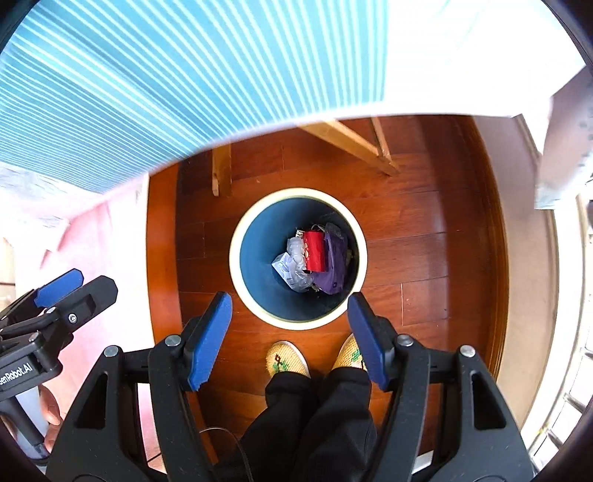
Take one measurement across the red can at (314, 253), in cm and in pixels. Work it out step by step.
Actual size ≈ 9.8 cm
Endpoints: (312, 229), (316, 272)
Size in the image = √((316 - 312)² + (272 - 229)²) = 43 px
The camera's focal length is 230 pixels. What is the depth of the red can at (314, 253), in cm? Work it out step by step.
Depth = focal length · actual size / size in the image = 230 · 9.8 / 43 = 52.4 cm
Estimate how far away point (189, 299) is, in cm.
71.7
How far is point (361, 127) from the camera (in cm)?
61.9
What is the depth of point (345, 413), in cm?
32.1
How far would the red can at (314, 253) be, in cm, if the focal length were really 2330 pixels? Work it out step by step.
Depth = focal length · actual size / size in the image = 2330 · 9.8 / 43 = 531.0 cm
